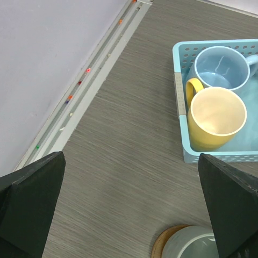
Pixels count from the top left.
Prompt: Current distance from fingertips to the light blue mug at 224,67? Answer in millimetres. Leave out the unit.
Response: 343

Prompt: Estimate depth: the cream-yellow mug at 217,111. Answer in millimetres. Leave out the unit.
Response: 344

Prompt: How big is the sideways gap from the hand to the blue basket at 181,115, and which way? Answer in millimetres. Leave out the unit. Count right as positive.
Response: 74

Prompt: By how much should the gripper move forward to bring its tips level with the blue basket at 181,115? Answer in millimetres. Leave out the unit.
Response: 160

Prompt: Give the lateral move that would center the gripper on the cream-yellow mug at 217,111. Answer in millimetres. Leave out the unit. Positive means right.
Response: 127

